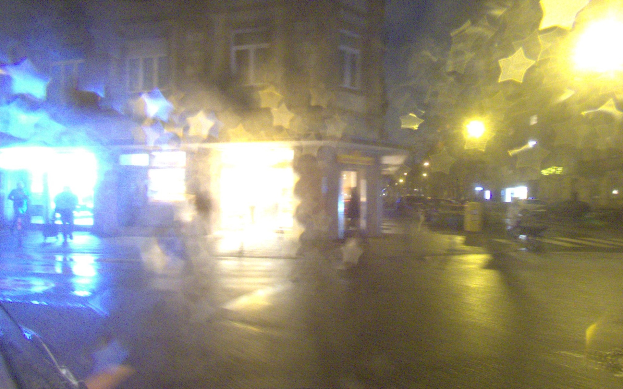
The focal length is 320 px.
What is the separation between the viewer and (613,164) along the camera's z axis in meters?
28.0

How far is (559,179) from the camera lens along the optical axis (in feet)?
117

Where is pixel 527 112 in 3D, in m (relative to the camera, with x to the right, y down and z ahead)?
(10.24, -3.64, 15.00)

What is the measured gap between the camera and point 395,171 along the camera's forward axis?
19206 millimetres

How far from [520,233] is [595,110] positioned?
2888 centimetres

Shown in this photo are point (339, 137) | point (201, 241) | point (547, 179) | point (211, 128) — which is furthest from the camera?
point (547, 179)

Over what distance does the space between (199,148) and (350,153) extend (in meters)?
5.07

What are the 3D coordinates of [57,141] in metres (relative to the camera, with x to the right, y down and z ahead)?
(-9.78, -1.97, 12.70)

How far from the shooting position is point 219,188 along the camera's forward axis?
38.6 feet

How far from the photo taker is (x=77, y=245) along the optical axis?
982 cm

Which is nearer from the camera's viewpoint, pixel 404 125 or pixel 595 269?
pixel 595 269

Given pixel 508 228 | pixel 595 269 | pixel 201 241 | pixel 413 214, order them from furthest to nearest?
pixel 413 214 > pixel 508 228 > pixel 201 241 > pixel 595 269

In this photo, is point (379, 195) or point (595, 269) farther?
point (379, 195)

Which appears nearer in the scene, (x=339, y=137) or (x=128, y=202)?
(x=339, y=137)

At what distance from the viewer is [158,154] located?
12432 millimetres

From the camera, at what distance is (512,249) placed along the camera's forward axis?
33.0ft

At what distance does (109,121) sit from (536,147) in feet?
155

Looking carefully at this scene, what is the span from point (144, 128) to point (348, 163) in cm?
756

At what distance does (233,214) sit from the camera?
11697 mm

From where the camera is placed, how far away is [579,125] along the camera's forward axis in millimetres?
33228

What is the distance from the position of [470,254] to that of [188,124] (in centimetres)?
1000

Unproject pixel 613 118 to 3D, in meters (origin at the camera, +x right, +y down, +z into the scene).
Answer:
(26.57, -6.29, 28.00)

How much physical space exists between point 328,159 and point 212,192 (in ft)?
13.6
